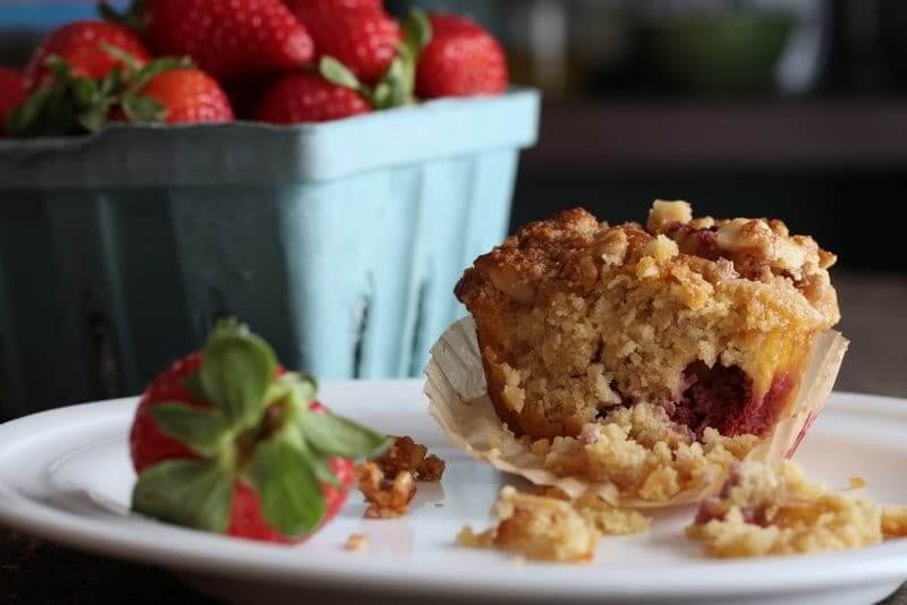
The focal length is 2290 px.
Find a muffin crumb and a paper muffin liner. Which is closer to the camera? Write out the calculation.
Muffin crumb: at (785, 516), depth ≈ 39.0 cm
Paper muffin liner: at (514, 457), depth ≈ 44.4 cm
Compare the depths: 39.0 < 44.4
Answer: muffin crumb
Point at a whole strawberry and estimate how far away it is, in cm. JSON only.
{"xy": [243, 445], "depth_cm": 35.9}
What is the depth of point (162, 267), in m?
0.523
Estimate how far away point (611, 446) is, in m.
0.424
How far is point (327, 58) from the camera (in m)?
0.534
